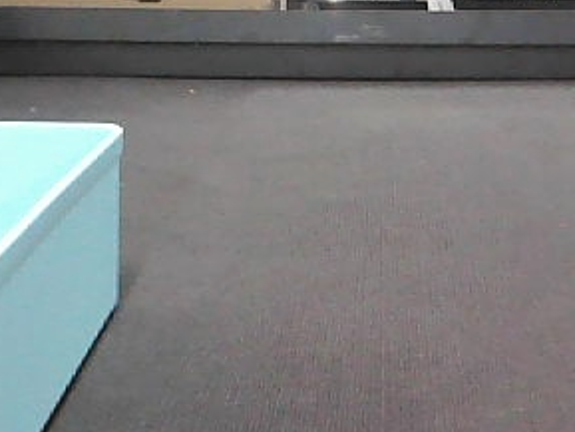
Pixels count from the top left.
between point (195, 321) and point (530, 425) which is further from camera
point (195, 321)
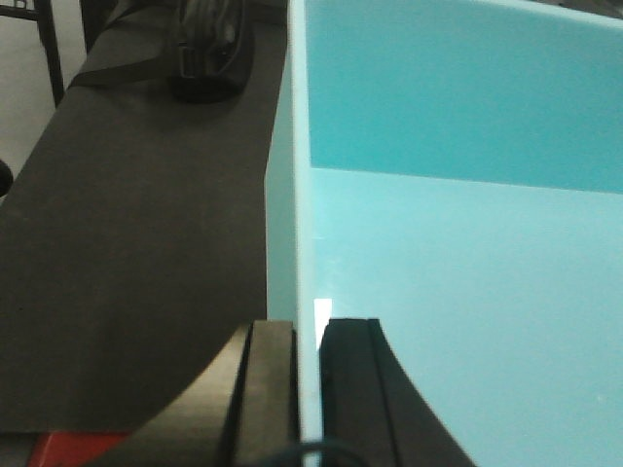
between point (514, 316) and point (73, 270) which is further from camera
point (73, 270)
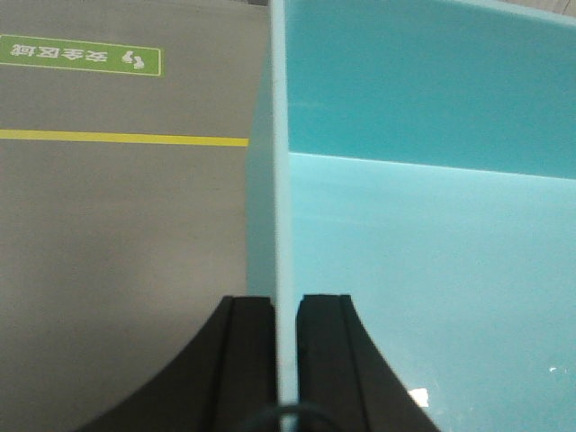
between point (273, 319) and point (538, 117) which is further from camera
point (538, 117)
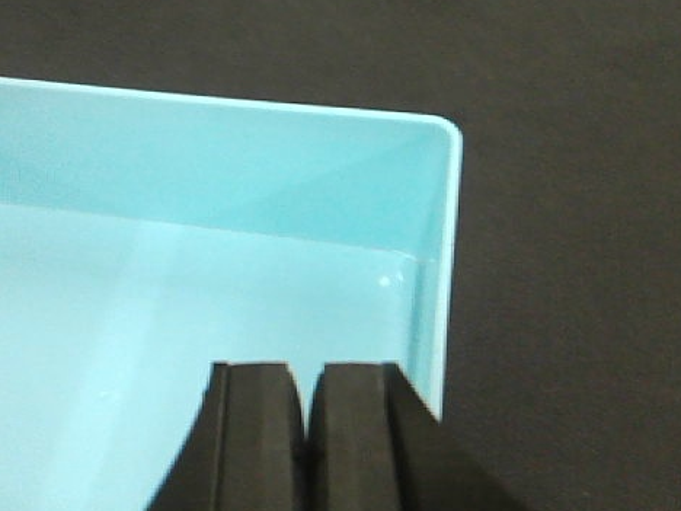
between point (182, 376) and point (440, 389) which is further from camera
point (182, 376)
